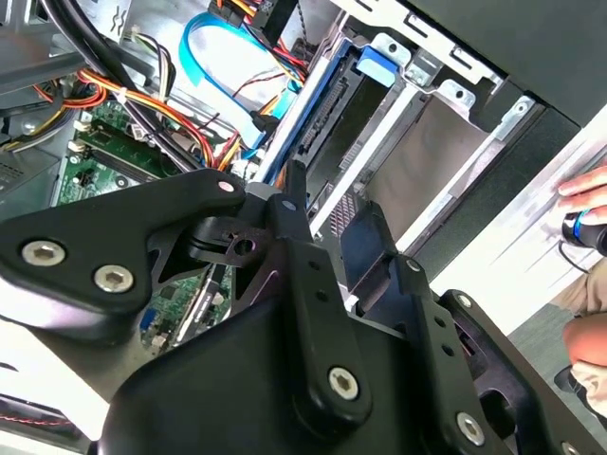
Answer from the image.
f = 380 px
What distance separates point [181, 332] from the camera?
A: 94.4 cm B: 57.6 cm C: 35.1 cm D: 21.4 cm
C
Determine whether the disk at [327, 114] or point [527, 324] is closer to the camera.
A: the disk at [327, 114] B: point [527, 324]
A
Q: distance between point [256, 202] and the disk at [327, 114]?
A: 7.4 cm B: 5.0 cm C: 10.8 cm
A
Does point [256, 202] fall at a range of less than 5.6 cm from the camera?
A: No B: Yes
A
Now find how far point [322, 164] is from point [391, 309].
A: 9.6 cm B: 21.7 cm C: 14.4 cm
A
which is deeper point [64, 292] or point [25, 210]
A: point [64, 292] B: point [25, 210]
B
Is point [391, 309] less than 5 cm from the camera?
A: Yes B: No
B
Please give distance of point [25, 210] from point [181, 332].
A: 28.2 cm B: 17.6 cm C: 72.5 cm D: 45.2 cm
B
